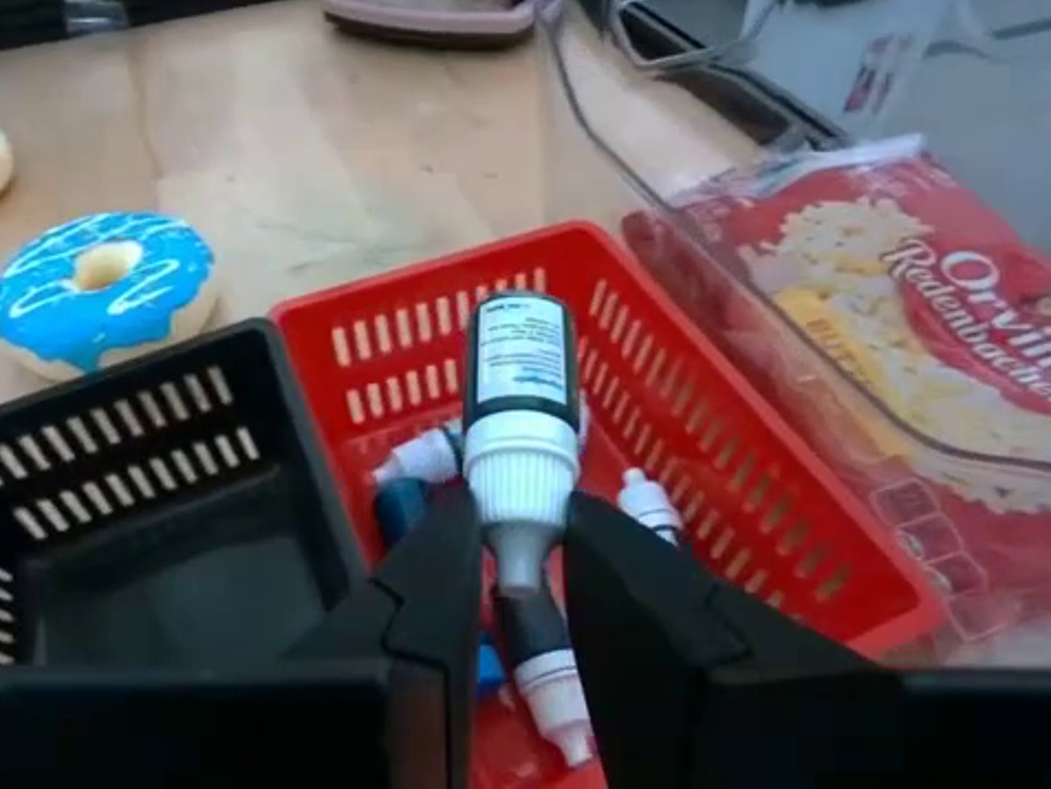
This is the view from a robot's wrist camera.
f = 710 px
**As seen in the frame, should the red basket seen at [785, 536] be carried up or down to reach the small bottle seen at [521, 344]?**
up

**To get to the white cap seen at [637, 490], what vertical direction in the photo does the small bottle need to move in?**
down

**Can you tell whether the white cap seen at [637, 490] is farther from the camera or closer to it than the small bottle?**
farther

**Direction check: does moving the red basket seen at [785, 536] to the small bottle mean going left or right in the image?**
left

